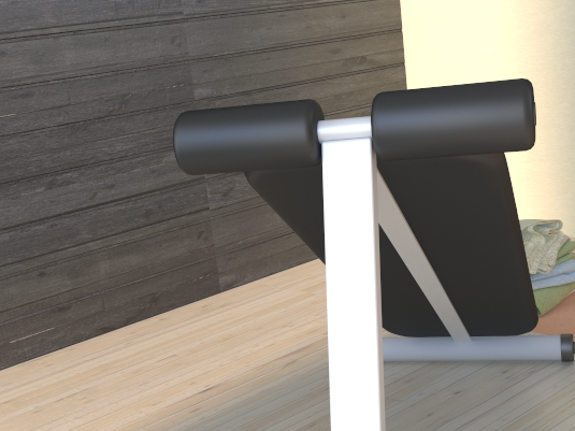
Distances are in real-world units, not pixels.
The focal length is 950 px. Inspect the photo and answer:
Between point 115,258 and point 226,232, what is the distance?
44 centimetres

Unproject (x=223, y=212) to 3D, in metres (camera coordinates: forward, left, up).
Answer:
(3.14, 0.21, 0.01)

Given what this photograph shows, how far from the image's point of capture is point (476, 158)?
1.20m

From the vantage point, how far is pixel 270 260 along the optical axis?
3.30 m

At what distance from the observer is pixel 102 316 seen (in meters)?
2.84

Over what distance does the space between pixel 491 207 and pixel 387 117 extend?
32 cm

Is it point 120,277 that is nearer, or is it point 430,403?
point 430,403

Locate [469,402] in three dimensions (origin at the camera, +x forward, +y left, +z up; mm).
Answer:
(2065, -394, -406)

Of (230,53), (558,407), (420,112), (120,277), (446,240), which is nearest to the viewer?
(420,112)

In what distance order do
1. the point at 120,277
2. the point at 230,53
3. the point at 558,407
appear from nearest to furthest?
the point at 558,407, the point at 120,277, the point at 230,53

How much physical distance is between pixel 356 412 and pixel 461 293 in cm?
76

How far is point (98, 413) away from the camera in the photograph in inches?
87.8

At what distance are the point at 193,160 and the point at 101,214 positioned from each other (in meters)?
1.68

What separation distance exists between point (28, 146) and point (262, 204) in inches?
35.7

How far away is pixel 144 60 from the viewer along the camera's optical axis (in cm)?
289

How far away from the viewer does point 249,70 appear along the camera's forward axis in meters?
3.18

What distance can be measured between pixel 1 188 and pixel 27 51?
15.1 inches

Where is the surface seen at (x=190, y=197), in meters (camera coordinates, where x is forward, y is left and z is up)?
(3.04, 0.31, 0.06)

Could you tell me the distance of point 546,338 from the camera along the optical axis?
7.30ft

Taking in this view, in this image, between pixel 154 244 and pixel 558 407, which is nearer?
pixel 558 407

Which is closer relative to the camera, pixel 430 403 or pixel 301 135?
pixel 301 135

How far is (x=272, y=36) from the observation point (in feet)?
10.6

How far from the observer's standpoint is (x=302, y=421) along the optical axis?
2.06 metres
